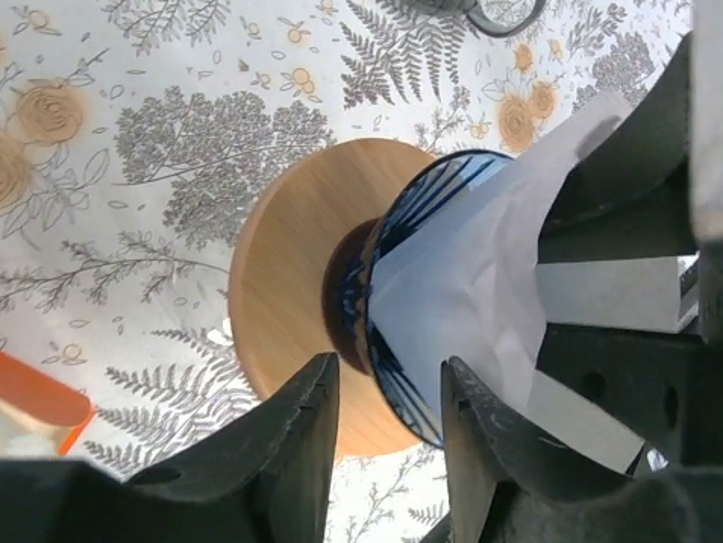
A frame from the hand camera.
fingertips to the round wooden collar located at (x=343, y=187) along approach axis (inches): 3.3
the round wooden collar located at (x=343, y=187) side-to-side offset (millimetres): left by 17
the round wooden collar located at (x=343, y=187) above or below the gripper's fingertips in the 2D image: above
